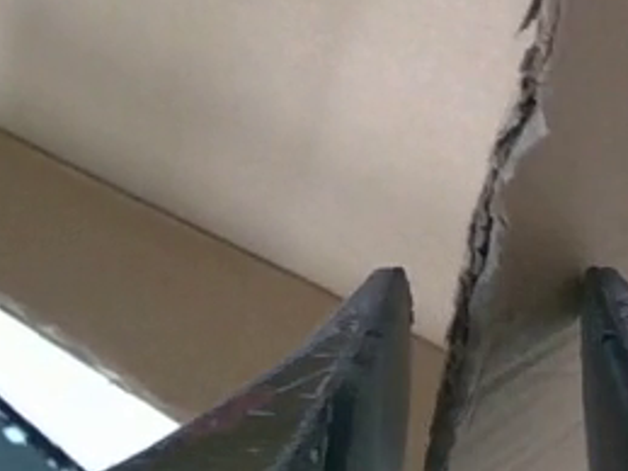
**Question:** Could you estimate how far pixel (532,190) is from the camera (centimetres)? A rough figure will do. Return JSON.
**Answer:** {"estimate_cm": 13}

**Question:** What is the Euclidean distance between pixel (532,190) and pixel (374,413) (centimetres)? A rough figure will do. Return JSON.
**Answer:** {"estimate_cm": 5}

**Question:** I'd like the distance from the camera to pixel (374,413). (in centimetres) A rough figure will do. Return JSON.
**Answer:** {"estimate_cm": 10}

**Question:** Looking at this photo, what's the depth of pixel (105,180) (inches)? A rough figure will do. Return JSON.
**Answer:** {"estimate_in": 13}

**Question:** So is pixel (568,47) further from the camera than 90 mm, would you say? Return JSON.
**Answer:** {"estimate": true}

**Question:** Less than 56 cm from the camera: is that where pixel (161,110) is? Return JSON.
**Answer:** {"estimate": true}

